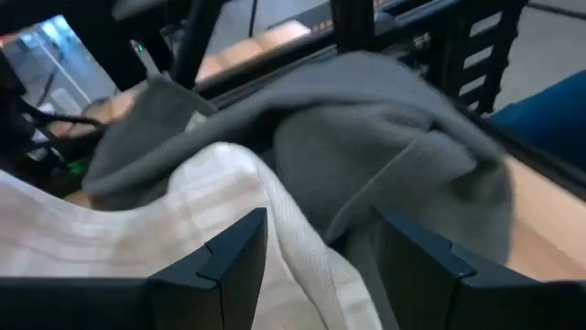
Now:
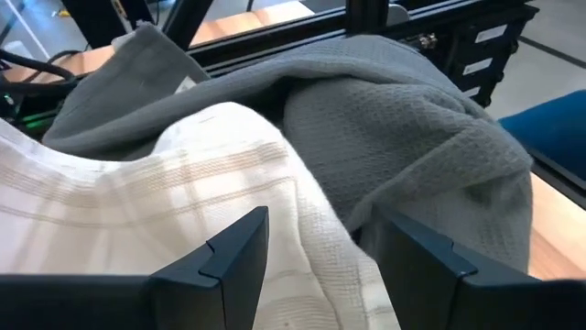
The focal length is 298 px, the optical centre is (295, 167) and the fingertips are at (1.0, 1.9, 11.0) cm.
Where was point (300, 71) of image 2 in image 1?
[281, 104]
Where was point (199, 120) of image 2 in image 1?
[197, 163]
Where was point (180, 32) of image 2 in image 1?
[188, 71]
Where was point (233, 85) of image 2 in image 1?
[227, 122]
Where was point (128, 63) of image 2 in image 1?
[144, 111]
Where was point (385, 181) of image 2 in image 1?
[354, 194]
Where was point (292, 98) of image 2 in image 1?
[279, 127]
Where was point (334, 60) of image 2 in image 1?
[309, 89]
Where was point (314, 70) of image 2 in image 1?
[292, 101]
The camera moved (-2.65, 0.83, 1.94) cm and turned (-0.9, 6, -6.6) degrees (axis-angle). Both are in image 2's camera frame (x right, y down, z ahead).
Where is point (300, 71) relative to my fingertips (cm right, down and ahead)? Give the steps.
Match in image 1: (281, 104)
Lens distortion: small
Without the rotation = (281, 104) rotated by (0.9, -6, 6.6) degrees = (257, 95)
Parallax in x = 257 - 300 = -43 px
Pixels from centre = 257 - 295 = -38 px
Depth = (focal length * move right - pixels from centre * move ahead) / parallax = (298 * (-2.65) - (-38) * 1.94) / (-43) = (-789.7 - (-73.72)) / (-43) = -715.98 / (-43) = 16.7 cm
Right of the camera = (x - centre x) * depth / focal length = (300 - 295) * 16.7 / 298 = 0.3 cm
Down from the camera = (y - centre y) * depth / focal length = (71 - 167) * 16.7 / 298 = -5.4 cm
From the fingertips = (right, down, depth) - fingertips = (0.3, -5.4, 16.7) - (1.0, 1.9, 11.0) = (-0.7, -7.3, 5.7) cm
Is that point where the fingertips would close? no
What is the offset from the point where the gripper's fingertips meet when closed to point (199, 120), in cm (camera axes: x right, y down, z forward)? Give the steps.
Match in image 1: (197, 163)
Lens distortion: small
Without the rotation = (197, 163) rotated by (0.9, -6, 6.6) degrees = (162, 145)
Parallax in x = 162 - 199 = -37 px
Pixels from centre = 162 - 295 = -133 px
Depth = (focal length * move right - pixels from centre * move ahead) / parallax = (298 * (-2.65) - (-133) * 1.94) / (-37) = (-789.7 - (-258.02)) / (-37) = -531.68 / (-37) = 14.4 cm
Right of the camera = (x - centre x) * depth / focal length = (199 - 295) * 14.4 / 298 = -4.6 cm
Down from the camera = (y - centre y) * depth / focal length = (120 - 167) * 14.4 / 298 = -2.3 cm
From the fingertips = (right, down, depth) - fingertips = (-4.6, -2.3, 14.4) - (1.0, 1.9, 11.0) = (-5.6, -4.2, 3.4) cm
Is that point where the fingertips would close? no
